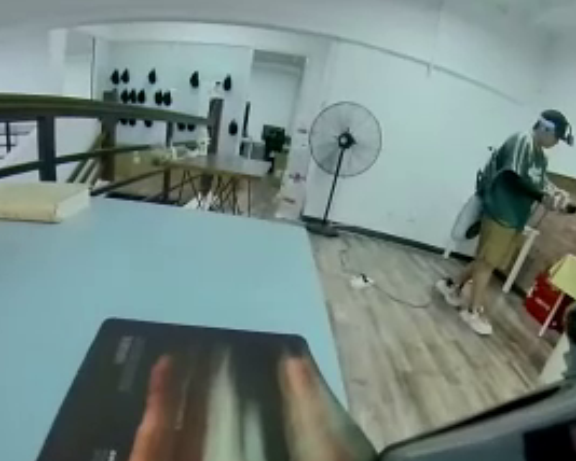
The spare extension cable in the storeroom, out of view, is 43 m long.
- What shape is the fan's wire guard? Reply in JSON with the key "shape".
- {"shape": "round"}
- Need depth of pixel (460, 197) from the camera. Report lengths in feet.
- 12.5ft.
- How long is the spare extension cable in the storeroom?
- 43 m
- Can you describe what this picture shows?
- A wide-angle view of a white-walled room with a wood-look floor, showing a dark flat object at a light blue table, a fan, and a person in a cap and green top standing on the right.
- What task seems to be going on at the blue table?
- Handling a dark, flat object
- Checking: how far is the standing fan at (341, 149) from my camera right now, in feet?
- 11.8ft.
